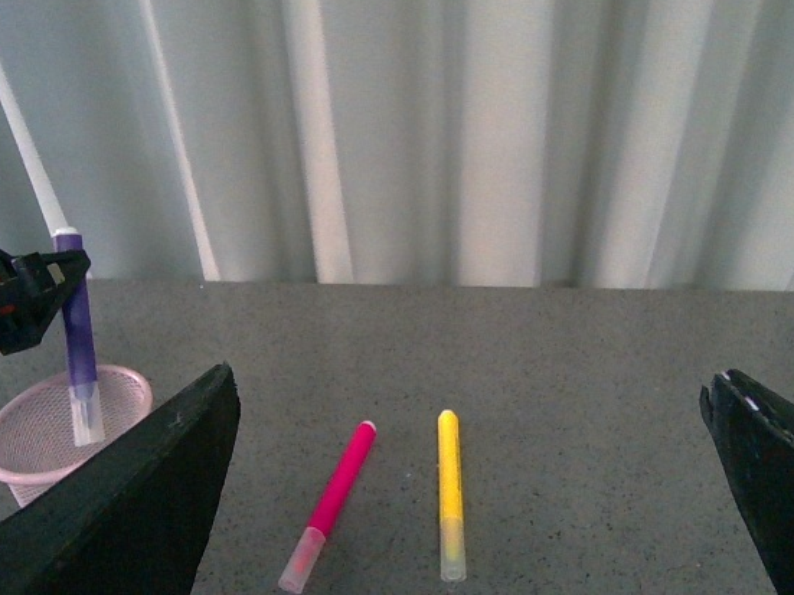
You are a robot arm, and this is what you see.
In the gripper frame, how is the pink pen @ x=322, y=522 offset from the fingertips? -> Left by 0.070 m, down by 0.267 m and forward by 0.160 m.
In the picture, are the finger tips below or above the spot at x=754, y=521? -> Above.
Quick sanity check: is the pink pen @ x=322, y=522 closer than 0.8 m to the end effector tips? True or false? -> True.
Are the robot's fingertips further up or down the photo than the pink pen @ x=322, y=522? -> Up.
